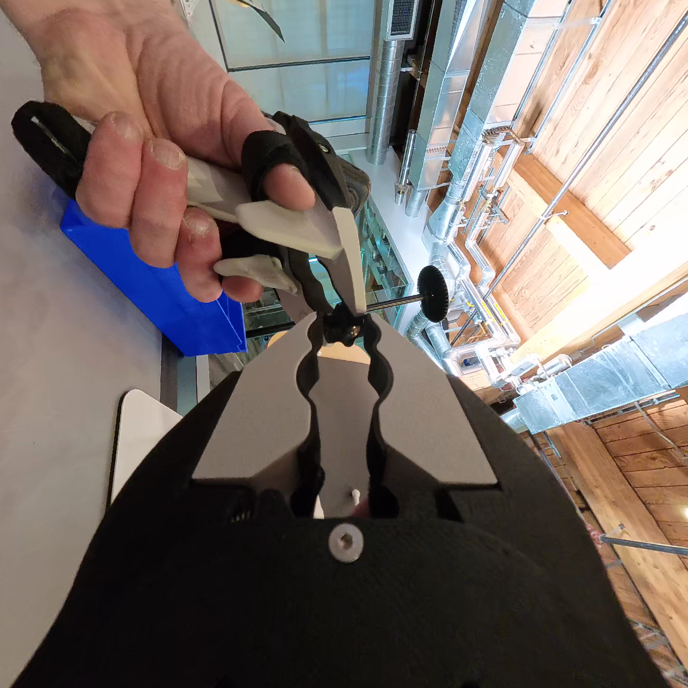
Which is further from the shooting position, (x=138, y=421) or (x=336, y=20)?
(x=336, y=20)

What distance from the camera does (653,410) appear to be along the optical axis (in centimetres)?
226.1

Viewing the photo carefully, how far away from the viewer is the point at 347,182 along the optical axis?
23.3 centimetres

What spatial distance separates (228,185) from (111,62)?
0.064 m

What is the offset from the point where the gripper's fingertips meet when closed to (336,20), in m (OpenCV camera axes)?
(-0.100, -4.165, 3.578)

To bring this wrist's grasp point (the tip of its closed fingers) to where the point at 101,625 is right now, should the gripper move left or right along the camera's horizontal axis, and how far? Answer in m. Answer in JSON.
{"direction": "left", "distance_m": 0.035}

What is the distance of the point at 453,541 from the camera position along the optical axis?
50 mm

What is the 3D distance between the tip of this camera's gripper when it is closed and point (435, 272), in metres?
1.959

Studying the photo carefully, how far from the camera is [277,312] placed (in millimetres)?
4623

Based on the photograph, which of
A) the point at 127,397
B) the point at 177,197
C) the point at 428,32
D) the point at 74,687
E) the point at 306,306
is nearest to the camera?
the point at 74,687

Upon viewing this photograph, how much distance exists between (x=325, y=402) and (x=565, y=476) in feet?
13.259

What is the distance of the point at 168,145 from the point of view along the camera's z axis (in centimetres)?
12.6

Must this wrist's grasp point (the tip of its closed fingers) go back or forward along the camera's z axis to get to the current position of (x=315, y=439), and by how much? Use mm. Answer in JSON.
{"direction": "back", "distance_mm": 78}

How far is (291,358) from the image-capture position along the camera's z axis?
0.100 meters

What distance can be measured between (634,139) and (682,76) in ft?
1.091

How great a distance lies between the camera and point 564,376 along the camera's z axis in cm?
197.1

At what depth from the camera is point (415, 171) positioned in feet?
11.909

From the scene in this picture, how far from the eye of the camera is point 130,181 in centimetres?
12.4

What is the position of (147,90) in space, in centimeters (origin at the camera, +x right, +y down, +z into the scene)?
(-9.2, -11.9, 13.6)

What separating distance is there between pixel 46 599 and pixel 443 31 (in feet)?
12.843

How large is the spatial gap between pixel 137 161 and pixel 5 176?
225mm

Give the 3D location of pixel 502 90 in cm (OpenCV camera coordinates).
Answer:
(124.6, -198.5, 226.4)

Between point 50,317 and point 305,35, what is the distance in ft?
17.553

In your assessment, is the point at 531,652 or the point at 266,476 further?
the point at 266,476

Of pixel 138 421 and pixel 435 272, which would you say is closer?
pixel 138 421

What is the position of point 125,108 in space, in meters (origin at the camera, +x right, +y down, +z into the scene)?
(-0.103, -0.111, 0.136)

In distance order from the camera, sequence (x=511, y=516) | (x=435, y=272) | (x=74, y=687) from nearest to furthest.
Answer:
(x=74, y=687)
(x=511, y=516)
(x=435, y=272)
